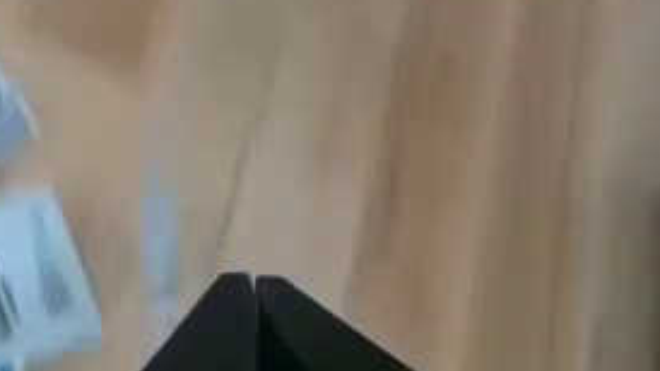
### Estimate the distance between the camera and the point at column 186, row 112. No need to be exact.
roughly 0.27 meters

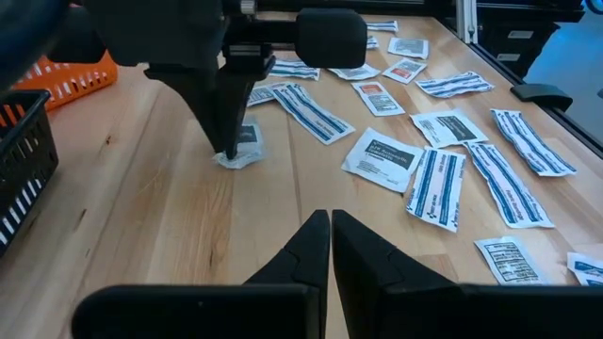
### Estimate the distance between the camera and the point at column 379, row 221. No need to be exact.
roughly 0.20 meters

